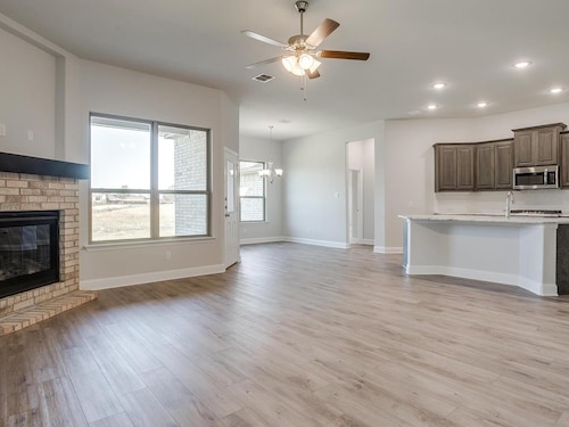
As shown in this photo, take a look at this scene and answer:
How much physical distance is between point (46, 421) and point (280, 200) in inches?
352

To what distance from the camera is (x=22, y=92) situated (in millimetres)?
4132

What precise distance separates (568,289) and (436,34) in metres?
3.51

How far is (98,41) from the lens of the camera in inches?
166

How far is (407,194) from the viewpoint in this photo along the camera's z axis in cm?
790

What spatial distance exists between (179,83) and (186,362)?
4365mm

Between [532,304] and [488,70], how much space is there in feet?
10.6

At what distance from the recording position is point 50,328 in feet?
11.5

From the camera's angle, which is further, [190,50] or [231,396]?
[190,50]

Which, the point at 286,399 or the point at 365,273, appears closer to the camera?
the point at 286,399

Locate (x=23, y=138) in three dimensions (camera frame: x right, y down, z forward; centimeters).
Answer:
(-293, -85, 416)

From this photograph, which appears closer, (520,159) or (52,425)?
(52,425)

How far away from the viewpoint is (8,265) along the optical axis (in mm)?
3916

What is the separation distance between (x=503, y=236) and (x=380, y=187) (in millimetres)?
3532

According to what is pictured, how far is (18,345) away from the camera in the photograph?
10.2ft

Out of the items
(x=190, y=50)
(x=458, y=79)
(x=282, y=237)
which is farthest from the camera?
(x=282, y=237)

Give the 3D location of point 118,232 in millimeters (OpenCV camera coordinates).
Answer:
(-2353, 273, 5218)

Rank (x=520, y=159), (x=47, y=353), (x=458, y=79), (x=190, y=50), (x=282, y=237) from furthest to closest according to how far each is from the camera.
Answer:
1. (x=282, y=237)
2. (x=520, y=159)
3. (x=458, y=79)
4. (x=190, y=50)
5. (x=47, y=353)

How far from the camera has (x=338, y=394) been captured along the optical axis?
2143 mm

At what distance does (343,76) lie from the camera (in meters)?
5.18

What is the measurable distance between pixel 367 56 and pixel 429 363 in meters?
2.67

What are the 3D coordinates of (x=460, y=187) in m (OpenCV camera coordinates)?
(3.86, -0.57, 7.40)

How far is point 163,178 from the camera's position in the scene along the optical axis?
559 centimetres
